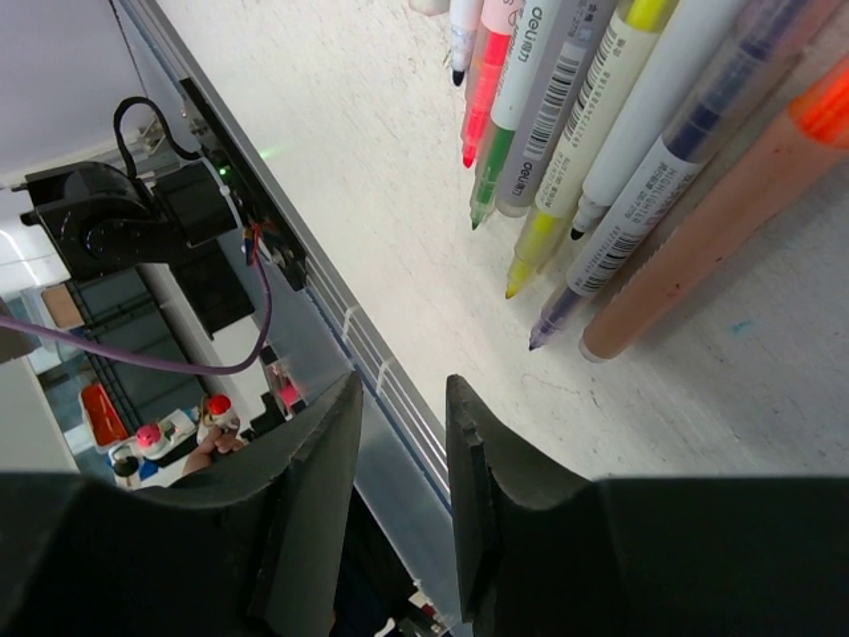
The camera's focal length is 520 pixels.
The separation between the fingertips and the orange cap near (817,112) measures 10.9 centimetres.
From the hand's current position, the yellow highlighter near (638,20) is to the right.
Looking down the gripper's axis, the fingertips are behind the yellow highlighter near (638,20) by 1.4 centimetres.
